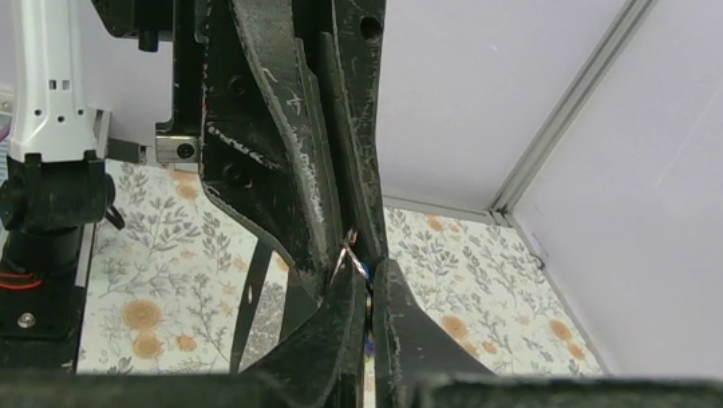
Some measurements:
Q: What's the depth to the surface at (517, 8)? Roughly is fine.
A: 88 cm.
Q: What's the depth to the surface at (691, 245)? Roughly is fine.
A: 78 cm.
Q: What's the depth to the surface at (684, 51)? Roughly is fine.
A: 83 cm.
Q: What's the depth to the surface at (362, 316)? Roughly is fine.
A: 11 cm.
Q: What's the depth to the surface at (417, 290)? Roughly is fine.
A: 82 cm.
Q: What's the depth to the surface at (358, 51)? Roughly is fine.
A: 17 cm.
